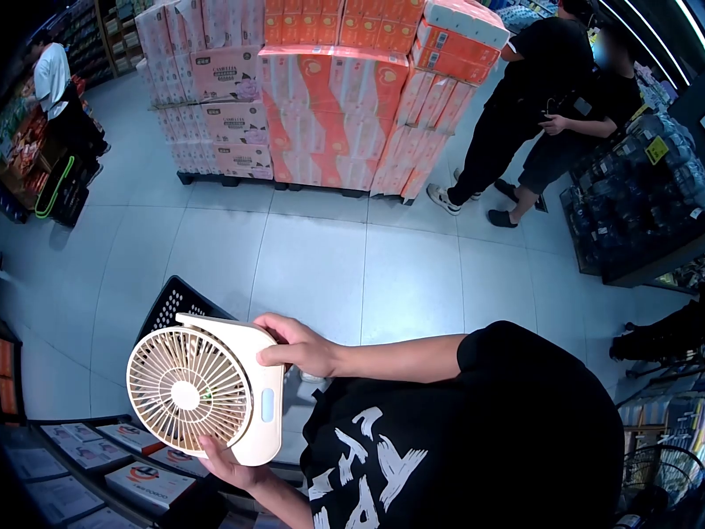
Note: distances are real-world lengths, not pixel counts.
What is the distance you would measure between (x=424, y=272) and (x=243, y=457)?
147.3 centimetres

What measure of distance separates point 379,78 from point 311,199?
3.166 feet

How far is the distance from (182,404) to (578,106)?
6.124 feet

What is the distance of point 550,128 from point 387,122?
2.559ft

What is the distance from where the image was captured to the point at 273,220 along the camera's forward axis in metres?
1.61

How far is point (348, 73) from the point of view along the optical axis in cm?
85.7

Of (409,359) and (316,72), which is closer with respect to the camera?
(409,359)

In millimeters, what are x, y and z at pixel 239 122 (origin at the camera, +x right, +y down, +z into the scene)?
(-589, -710, 1158)

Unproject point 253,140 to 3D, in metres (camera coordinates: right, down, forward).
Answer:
(-0.547, -0.660, 1.287)

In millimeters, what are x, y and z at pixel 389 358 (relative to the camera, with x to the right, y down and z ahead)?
(45, 117, 323)

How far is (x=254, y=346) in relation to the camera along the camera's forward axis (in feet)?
0.96

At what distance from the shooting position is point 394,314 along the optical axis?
148.3 cm

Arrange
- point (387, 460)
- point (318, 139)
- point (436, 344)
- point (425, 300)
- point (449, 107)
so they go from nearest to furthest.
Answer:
point (387, 460)
point (436, 344)
point (449, 107)
point (318, 139)
point (425, 300)

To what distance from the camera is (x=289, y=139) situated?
4.000 ft

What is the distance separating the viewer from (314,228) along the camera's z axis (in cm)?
162.4

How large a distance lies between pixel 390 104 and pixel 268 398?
1124 mm

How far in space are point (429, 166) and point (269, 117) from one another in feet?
2.82

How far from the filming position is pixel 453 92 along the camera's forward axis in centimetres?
87.0

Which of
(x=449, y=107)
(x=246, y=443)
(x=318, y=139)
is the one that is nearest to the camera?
(x=246, y=443)

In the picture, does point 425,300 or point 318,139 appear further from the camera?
point 425,300

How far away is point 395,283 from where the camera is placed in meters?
1.56

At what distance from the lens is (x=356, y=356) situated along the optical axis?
31.9 cm

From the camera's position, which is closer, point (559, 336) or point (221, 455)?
point (221, 455)
